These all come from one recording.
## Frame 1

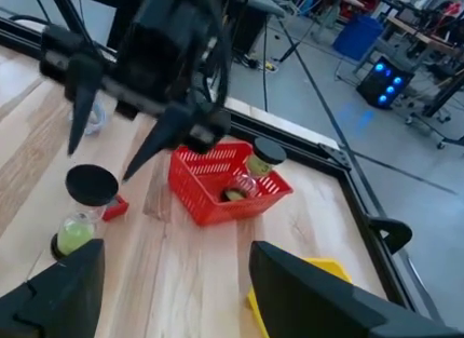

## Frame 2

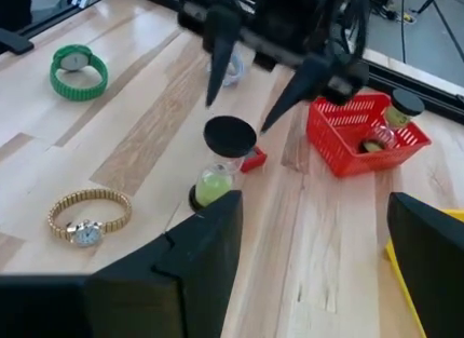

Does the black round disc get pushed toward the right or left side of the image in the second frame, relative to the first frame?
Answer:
right
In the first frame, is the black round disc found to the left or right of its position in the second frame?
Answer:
left
